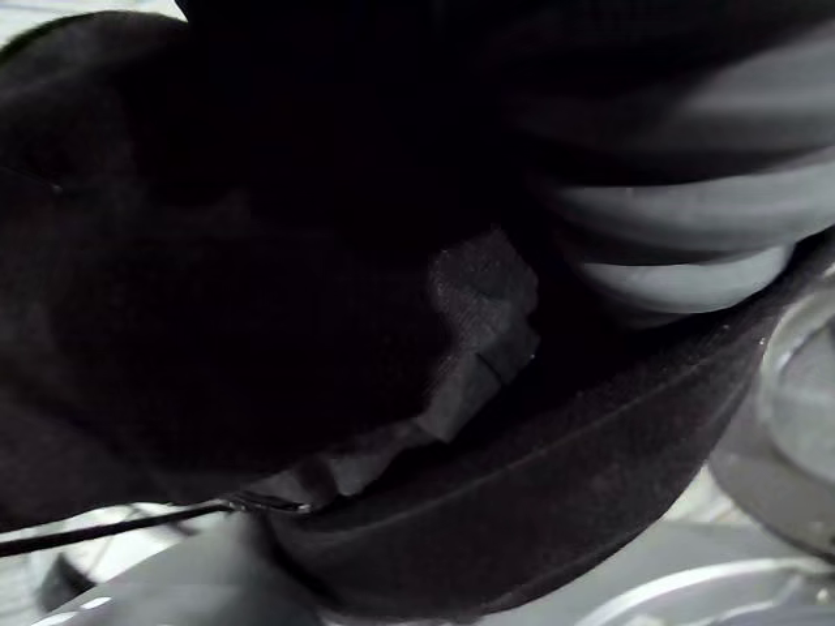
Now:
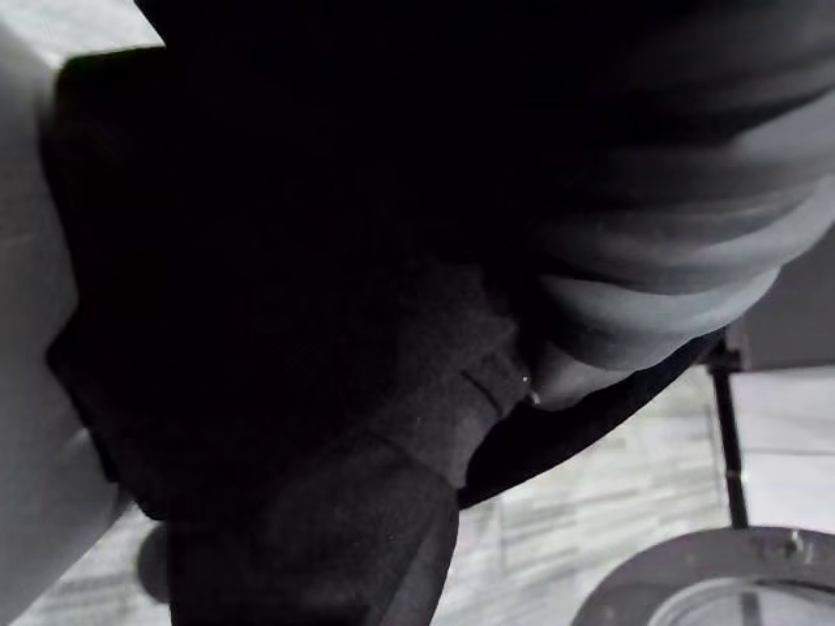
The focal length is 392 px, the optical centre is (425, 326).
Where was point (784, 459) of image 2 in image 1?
out of view
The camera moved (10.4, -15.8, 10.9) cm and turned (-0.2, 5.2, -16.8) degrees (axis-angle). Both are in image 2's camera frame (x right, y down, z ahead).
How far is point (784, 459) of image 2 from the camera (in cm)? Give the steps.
Same point in image 1: out of view, so can't triangulate
Depth ≈ 115.6 cm
